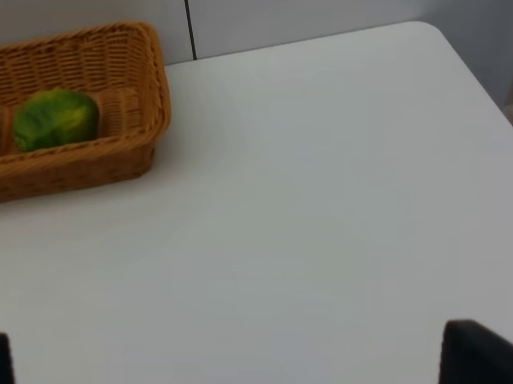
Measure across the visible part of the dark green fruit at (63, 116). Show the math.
True span ≈ 7.8 cm
Endpoints: (13, 125), (98, 110)
Span in pixels = √((98 − 13)² + (125 − 110)²) = 86 px
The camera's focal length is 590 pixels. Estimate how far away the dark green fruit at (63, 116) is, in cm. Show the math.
Distance from the camera = focal length × true span ÷ span in pixels = 590 × 7.8 ÷ 86 = 53.5 cm
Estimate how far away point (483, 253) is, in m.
0.452
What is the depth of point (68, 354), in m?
0.433
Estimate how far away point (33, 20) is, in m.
0.628
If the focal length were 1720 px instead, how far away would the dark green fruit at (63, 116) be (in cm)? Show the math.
Distance from the camera = focal length × true span ÷ span in pixels = 1720 × 7.8 ÷ 86 = 156.0 cm
